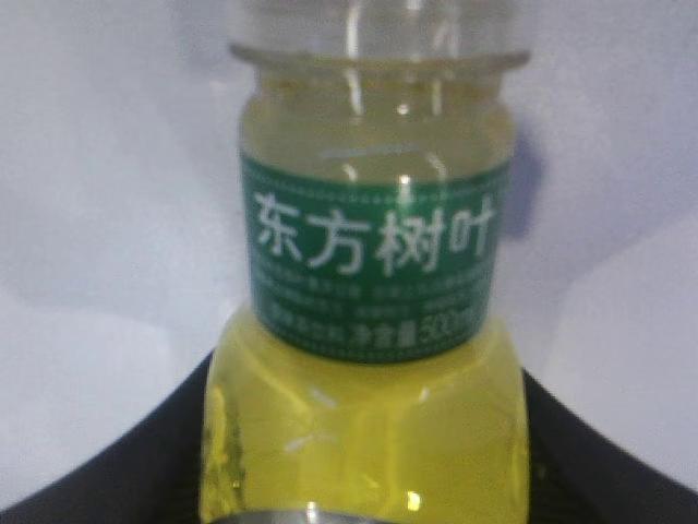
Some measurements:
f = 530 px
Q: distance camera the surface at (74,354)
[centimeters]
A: 14.5 centimeters, roughly.
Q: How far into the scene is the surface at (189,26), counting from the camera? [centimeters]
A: 10.3 centimeters from the camera.
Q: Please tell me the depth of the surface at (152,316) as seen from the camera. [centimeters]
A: Somewhere near 13.8 centimeters.
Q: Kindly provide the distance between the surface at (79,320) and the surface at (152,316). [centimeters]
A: They're about 1.9 centimeters apart.
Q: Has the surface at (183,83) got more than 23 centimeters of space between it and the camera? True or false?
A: false
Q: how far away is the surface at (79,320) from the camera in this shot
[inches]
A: Depth: 5.5 inches.
